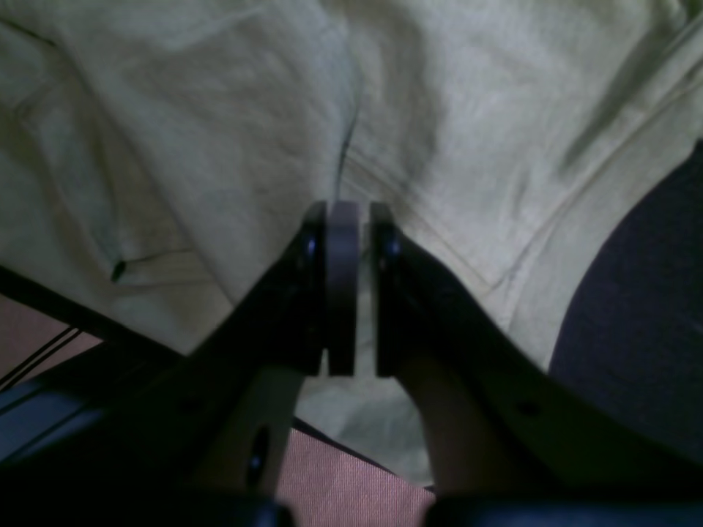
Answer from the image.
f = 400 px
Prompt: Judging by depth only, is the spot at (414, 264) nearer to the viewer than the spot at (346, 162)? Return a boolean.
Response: true

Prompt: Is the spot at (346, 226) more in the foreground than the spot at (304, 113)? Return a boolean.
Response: true

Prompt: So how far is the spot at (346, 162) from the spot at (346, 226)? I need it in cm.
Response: The spot at (346, 162) and the spot at (346, 226) sit about 6.8 cm from each other.

